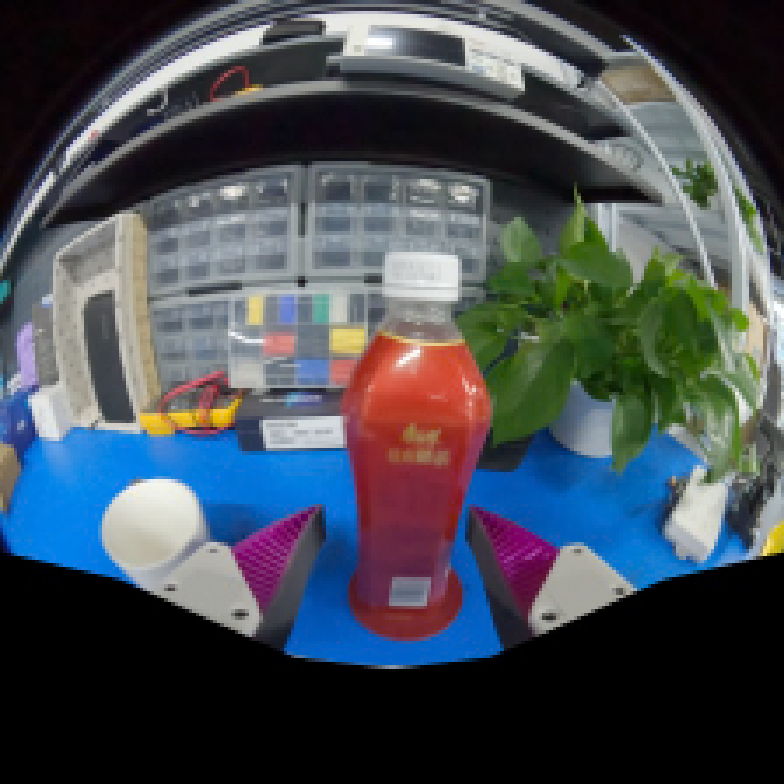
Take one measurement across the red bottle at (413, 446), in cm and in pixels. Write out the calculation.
Real span ≈ 5.3 cm
Endpoints: (348, 446), (481, 446)
Span in the image = 481 - 348 = 133 px
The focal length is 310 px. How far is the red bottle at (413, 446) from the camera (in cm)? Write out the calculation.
Distance from the camera = focal length × real span / span in the image = 310 × 5.3 / 133 = 12.4 cm
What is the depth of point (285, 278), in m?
0.405
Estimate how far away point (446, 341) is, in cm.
11.3
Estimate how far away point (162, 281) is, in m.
0.367
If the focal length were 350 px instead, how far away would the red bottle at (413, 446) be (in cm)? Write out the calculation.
Distance from the camera = focal length × real span / span in the image = 350 × 5.3 / 133 = 13.9 cm
